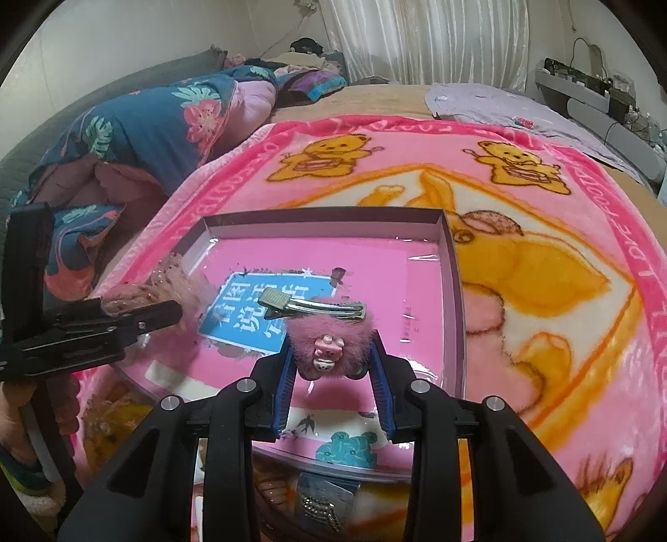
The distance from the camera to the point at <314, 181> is 390 mm.
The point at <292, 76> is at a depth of 1025 mm.
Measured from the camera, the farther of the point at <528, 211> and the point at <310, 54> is the point at <310, 54>.
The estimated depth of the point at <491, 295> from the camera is 195 mm.
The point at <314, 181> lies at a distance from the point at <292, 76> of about 1099 mm.
